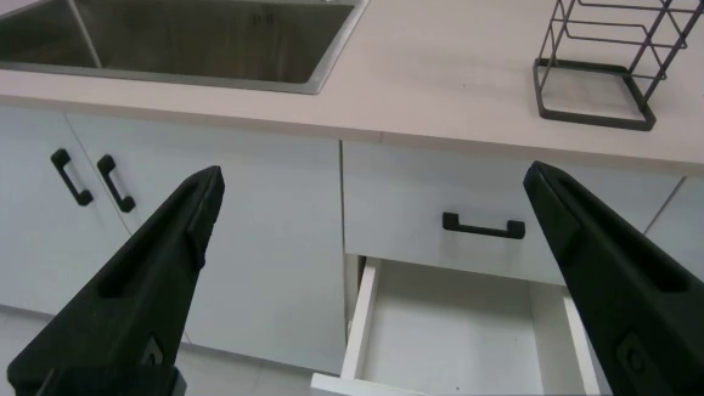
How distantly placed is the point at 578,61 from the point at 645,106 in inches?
5.31

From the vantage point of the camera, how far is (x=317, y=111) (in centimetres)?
47.4

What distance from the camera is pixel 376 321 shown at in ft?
2.339

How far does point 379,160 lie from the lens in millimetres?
487

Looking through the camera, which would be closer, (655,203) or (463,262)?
(655,203)

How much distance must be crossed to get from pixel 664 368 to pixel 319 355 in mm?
841

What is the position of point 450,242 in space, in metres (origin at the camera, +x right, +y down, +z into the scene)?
(0.136, 0.062, 0.555)

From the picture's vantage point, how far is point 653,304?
7.7 centimetres

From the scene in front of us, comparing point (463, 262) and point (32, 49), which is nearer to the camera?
point (463, 262)

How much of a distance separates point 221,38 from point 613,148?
0.778 metres

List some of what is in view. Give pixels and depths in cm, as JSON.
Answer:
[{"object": "open white drawer", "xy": [460, 318], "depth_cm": 71.6}]

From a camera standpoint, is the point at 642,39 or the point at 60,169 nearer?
the point at 60,169

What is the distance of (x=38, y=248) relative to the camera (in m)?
0.777

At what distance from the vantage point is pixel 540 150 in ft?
1.384

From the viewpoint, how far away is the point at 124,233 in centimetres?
68.6

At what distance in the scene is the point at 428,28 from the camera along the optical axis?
70.2 cm

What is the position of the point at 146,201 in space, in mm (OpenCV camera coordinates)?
(-320, 5, 616)

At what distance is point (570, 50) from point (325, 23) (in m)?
0.450
